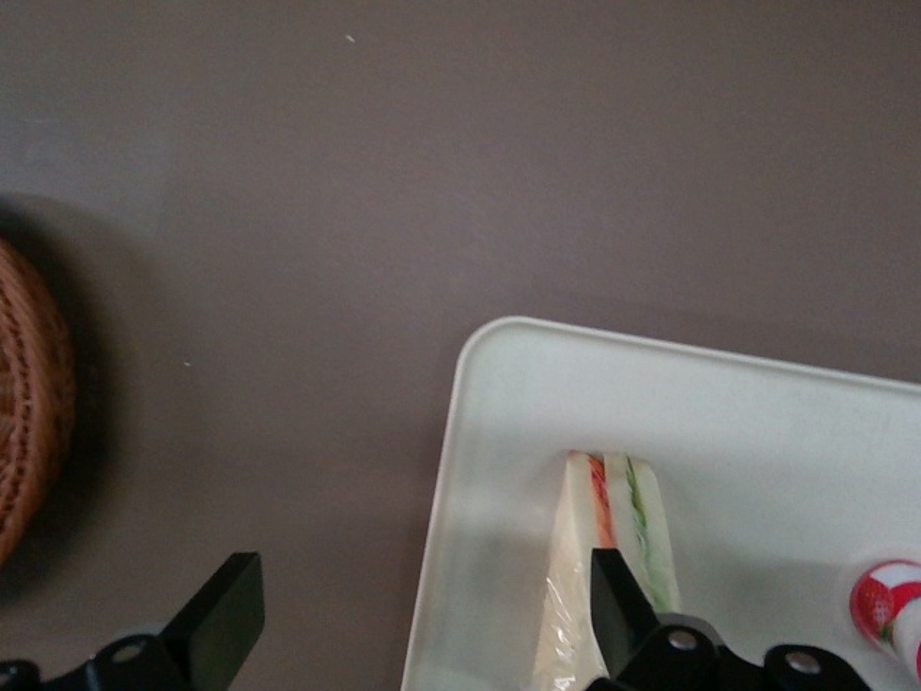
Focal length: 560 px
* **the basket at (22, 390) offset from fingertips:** 22.5 cm to the left, then 1.0 cm up, then 13.9 cm forward.
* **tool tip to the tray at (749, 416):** 21.7 cm.
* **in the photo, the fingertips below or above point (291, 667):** Above.
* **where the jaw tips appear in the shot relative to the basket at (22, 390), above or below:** Below.
